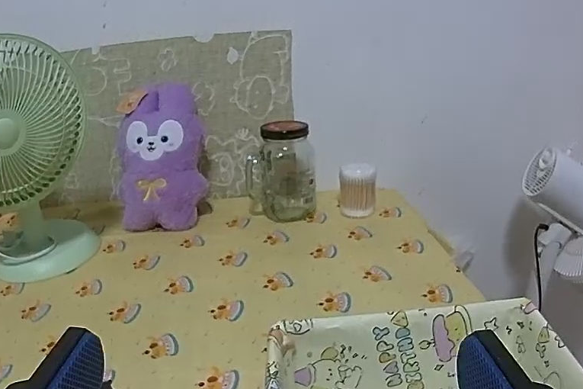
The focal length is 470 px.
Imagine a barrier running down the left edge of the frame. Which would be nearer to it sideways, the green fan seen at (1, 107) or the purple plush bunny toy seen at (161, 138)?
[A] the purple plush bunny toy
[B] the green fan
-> [B]
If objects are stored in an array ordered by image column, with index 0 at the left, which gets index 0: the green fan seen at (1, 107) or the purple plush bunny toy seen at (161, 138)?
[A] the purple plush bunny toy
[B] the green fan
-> [B]
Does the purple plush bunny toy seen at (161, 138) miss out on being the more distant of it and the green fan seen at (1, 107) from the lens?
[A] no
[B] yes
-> [A]
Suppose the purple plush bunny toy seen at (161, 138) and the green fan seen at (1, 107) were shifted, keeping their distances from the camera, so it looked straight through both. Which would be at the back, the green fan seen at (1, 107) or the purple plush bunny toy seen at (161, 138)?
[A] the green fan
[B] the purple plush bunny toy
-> [B]
